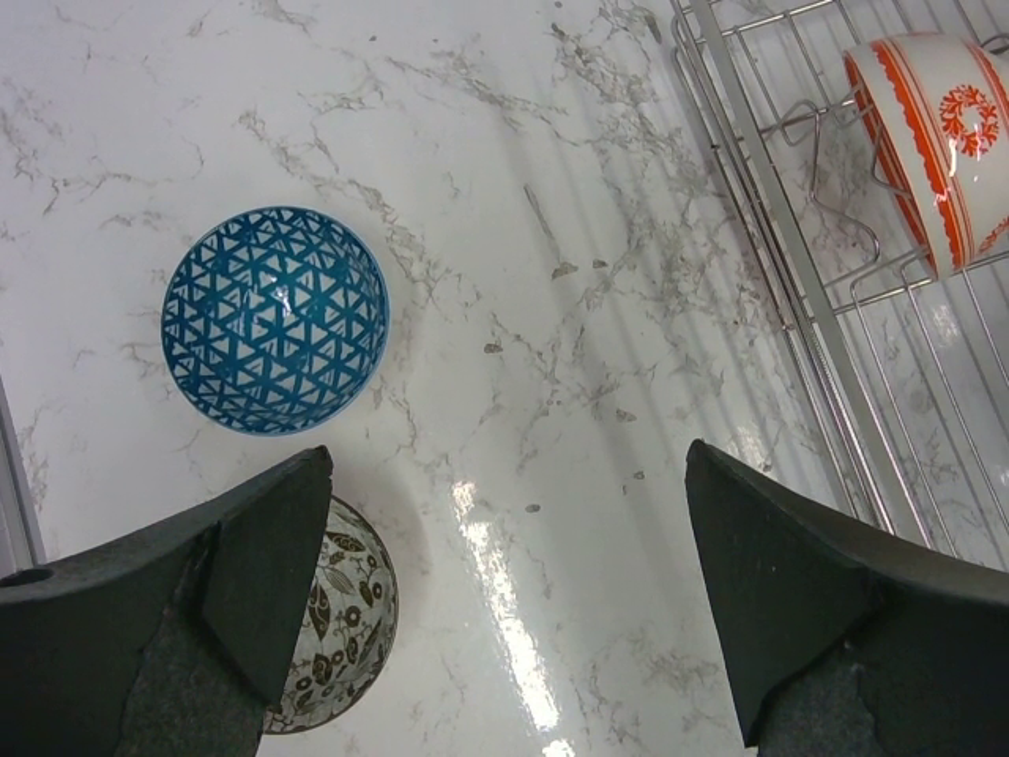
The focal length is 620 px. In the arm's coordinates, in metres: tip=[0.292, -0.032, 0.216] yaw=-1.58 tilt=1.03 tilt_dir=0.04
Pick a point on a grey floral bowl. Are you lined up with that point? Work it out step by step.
Grey floral bowl: pixel (341, 631)
Going straight down, the gripper lands at: (541, 467)
Gap right in the image: about -0.108 m
Gap up in the image: about -0.087 m
Image right, in the arm's axes = (cos(yaw), sin(yaw)) = (cos(-1.58), sin(-1.58)) = (-0.009, -1.000)
Image up, in the arm's axes = (-sin(yaw), cos(yaw)) = (1.000, -0.009)
Move = gap right * image right + gap up * image up = -0.108 * (-0.009, -1.000) + (-0.087) * (1.000, -0.009) = (-0.086, 0.109) m
New position = tip + move = (0.292, -0.032) + (-0.086, 0.109) = (0.206, 0.077) m
Length of the move = sqrt((-0.086)^2 + 0.109^2) = 0.139 m
Lined up (within 0.02 m)? 0.139 >= 0.02, so no
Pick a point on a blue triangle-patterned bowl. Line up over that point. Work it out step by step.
Blue triangle-patterned bowl: pixel (275, 319)
Going straight down, the gripper lands at: (541, 467)
Gap right in the image: about -0.152 m
Gap up in the image: about 0.086 m
Image right, in the arm's axes = (cos(yaw), sin(yaw)) = (cos(-1.58), sin(-1.58)) = (-0.009, -1.000)
Image up, in the arm's axes = (-sin(yaw), cos(yaw)) = (1.000, -0.009)
Move = gap right * image right + gap up * image up = -0.152 * (-0.009, -1.000) + 0.086 * (1.000, -0.009) = (0.087, 0.151) m
New position = tip + move = (0.292, -0.032) + (0.087, 0.151) = (0.379, 0.119) m
Length of the move = sqrt(0.087^2 + 0.151^2) = 0.174 m
Lined up before the move (within 0.02 m)? 0.174 >= 0.02, so no
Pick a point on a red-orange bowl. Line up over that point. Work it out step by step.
Red-orange bowl: pixel (938, 142)
Going straight down, the gripper lands at: (541, 467)
Gap right in the image: about 0.158 m
Gap up in the image: about 0.118 m
Image right, in the arm's axes = (cos(yaw), sin(yaw)) = (cos(-1.58), sin(-1.58)) = (-0.009, -1.000)
Image up, in the arm's axes = (-sin(yaw), cos(yaw)) = (1.000, -0.009)
Move = gap right * image right + gap up * image up = 0.158 * (-0.009, -1.000) + 0.118 * (1.000, -0.009) = (0.117, -0.159) m
New position = tip + move = (0.292, -0.032) + (0.117, -0.159) = (0.409, -0.191) m
Length of the move = sqrt(0.117^2 + (-0.159)^2) = 0.197 m
Lined up before the move (within 0.02 m)? 0.197 >= 0.02, so no
